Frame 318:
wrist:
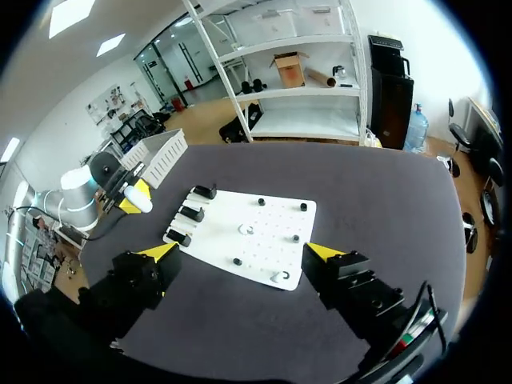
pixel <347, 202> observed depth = 26.7 cm
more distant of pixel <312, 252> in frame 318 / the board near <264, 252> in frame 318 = The board near <264, 252> in frame 318
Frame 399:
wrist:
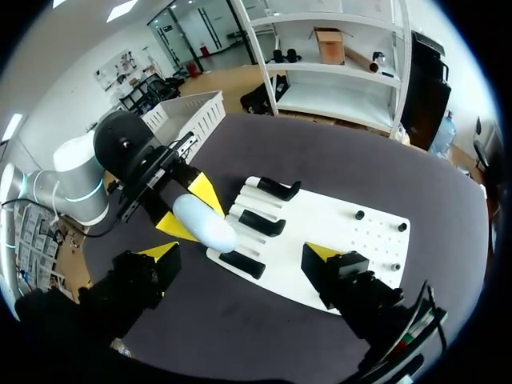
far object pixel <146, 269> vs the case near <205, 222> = The case near <205, 222>
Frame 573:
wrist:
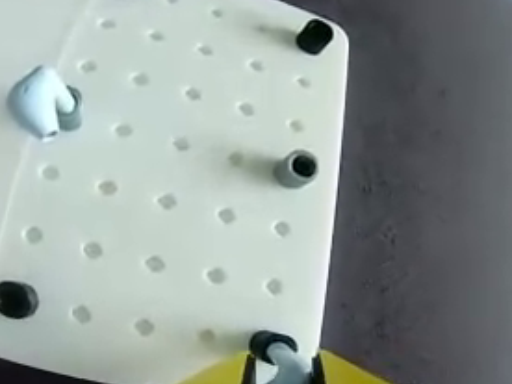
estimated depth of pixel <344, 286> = 14.7 cm
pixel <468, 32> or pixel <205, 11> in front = Pixel <205, 11>
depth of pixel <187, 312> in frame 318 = 22.3 cm
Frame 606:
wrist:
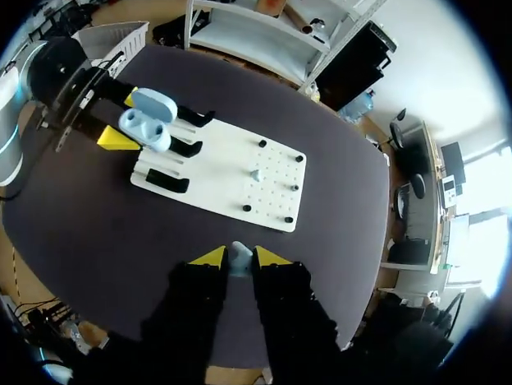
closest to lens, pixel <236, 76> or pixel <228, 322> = Pixel <228, 322>
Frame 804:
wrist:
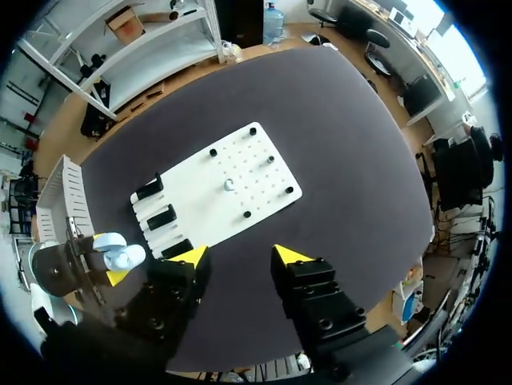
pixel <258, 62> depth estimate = 33.6 cm
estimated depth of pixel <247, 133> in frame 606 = 30.8 cm
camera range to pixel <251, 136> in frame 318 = 172.4 cm
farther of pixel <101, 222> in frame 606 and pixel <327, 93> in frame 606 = Pixel <327, 93> in frame 606
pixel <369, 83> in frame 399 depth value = 110.3 cm
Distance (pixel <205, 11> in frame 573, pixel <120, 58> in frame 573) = 4.1 cm
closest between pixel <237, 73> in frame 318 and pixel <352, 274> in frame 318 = Pixel <352, 274> in frame 318
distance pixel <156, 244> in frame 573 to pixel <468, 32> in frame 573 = 24.2 cm
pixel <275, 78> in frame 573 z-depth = 15.1 cm
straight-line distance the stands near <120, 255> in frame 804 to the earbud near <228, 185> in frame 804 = 17.5 cm
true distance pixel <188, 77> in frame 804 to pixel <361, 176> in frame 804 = 149.5 cm
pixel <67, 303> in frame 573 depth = 10.7 cm
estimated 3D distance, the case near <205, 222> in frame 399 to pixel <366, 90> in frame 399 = 192.9 cm
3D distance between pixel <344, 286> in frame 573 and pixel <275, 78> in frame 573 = 8.6 cm
